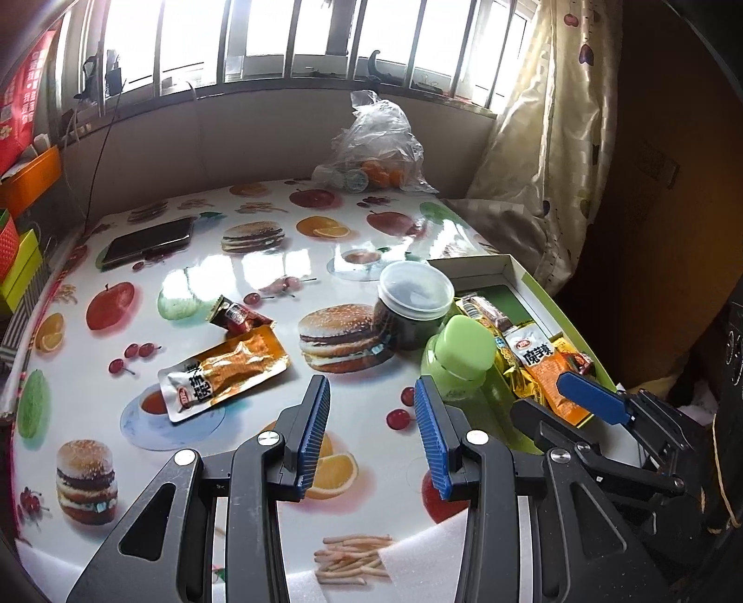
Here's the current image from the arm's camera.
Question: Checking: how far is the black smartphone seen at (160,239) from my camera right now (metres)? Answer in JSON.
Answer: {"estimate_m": 0.332}

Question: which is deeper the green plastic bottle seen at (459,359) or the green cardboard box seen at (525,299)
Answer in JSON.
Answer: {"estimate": "green cardboard box"}

